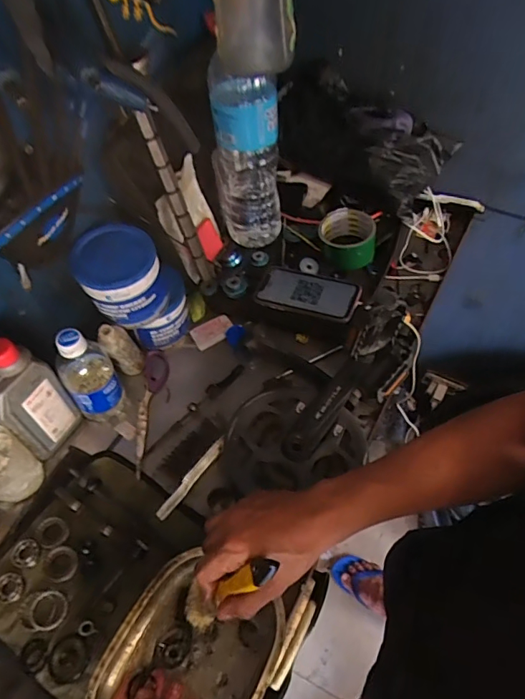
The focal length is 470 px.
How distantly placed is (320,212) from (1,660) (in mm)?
722

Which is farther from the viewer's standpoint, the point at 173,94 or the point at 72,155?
the point at 173,94

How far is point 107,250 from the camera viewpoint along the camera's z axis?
23.27 inches

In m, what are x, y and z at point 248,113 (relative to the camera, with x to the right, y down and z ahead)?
(-0.017, -0.307, 0.620)

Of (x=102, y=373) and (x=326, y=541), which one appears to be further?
(x=102, y=373)

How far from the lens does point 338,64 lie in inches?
31.31

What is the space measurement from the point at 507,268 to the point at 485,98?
35.7 cm

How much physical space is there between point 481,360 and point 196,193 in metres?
0.86

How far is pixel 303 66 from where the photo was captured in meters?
0.80

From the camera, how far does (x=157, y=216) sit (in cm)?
64.1

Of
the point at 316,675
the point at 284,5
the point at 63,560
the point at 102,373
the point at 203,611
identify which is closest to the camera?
the point at 284,5

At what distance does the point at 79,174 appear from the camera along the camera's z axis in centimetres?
52.5

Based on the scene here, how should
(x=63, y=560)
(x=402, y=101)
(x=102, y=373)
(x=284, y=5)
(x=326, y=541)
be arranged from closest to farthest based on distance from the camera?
(x=284, y=5)
(x=326, y=541)
(x=63, y=560)
(x=102, y=373)
(x=402, y=101)

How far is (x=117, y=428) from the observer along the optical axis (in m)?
0.66

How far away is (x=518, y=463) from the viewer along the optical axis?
1.358ft

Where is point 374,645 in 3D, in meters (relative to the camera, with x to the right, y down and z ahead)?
(0.297, 0.783, 1.192)

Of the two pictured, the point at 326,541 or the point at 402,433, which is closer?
the point at 326,541

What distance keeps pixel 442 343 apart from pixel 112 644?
0.99m

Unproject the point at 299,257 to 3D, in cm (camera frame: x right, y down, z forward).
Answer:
(6.2, -15.1, 76.9)

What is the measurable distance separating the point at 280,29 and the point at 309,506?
0.39 metres

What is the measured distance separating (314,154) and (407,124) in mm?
157

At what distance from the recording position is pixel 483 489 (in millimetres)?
419

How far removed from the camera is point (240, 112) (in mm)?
617
